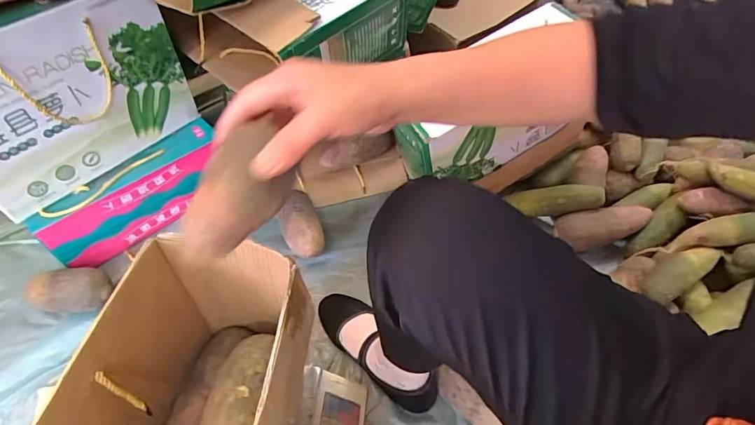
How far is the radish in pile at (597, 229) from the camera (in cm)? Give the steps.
Opposite edges: (553, 233), (652, 216)
Real span ~ 19.6 cm
Span in pixels = sqrt((652 - 553)**2 + (233 - 216)**2) = 100 px
Focal length ~ 420 px
Distance from the camera = focal length * real span / span in pixels = 420 * 19.6 / 100 = 82.3 cm
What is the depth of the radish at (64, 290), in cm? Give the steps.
Opposite edges: (25, 290), (112, 290)
Real span ~ 14.5 cm
Span in pixels = 112 - 25 = 87 px
Distance from the camera = focal length * real span / span in pixels = 420 * 14.5 / 87 = 70.0 cm
